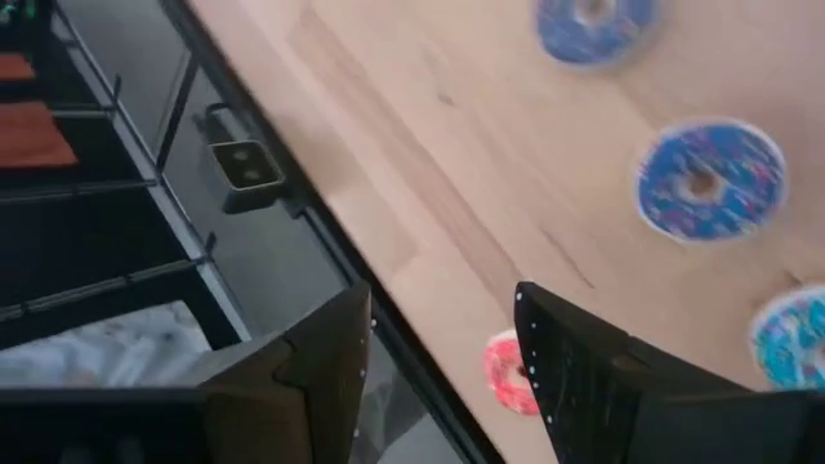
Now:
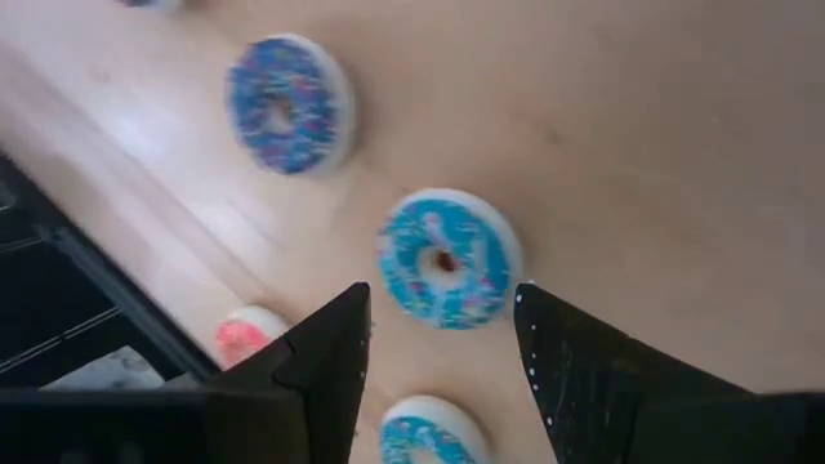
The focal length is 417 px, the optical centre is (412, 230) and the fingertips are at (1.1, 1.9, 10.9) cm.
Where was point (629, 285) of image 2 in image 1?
out of view
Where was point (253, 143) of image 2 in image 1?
[656, 204]
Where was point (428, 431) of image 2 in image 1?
out of view
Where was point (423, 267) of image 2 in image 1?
[815, 354]
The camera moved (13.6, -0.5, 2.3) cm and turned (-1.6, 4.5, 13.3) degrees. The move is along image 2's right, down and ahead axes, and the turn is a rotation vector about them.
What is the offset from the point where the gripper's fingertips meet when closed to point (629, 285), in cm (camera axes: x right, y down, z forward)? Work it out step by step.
In image 1: out of view, so can't triangulate
Depth ≈ 12.2 cm
Right of the camera = (x - centre x) × depth / focal length = (629 - 412) × 12.2 / 417 = 6.3 cm
Down from the camera = (y - centre y) × depth / focal length = (285 - 230) × 12.2 / 417 = 1.6 cm
From the fingertips = (right, down, depth) - fingertips = (6.3, 1.6, 12.2) - (1.1, 1.9, 10.9) = (5.2, -0.3, 1.3) cm
Is that point where the fingertips would close? no
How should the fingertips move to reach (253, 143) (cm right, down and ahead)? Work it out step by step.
In image 1: (656, 204)
Lens distortion: small
Without the rotation = (656, 204) rotated by (1.6, -4.5, -13.3) degrees = (602, 144)
Parallax in x = 602 - 253 = 349 px
Pixels from centre = 602 - 412 = 190 px
Depth = (focal length × move right - pixels from centre × move ahead) / parallax = (417 × 13.6 - 190 × 2.3) / 349 = (5671.2 - 437) / 349 = 5234.2 / 349 = 15.0 cm
Right of the camera = (x - centre x) × depth / focal length = (253 - 412) × 15.0 / 417 = -5.7 cm
Down from the camera = (y - centre y) × depth / focal length = (143 - 230) × 15.0 / 417 = -3.1 cm
From the fingertips = (right, down, depth) - fingertips = (-5.7, -3.1, 15.0) - (1.1, 1.9, 10.9) = (-6.8, -5.0, 4.1) cm
Is that point where the fingertips would close? no
